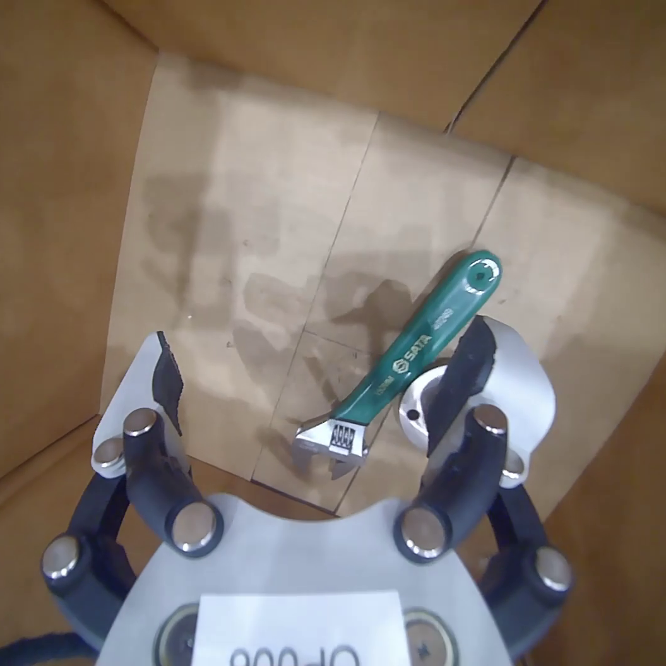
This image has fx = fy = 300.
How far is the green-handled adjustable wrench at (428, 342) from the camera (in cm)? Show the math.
Actual size ≈ 13.3 cm
Opposite edges: (322, 453), (500, 269)
Size in pixels = sqrt((500 - 322)^2 + (453 - 269)^2) = 256 px
Depth = focal length * actual size / size in pixels = 300 * 13.3 / 256 = 15.6 cm
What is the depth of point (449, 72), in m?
0.09
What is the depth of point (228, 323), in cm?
16.9
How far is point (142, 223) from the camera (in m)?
0.16
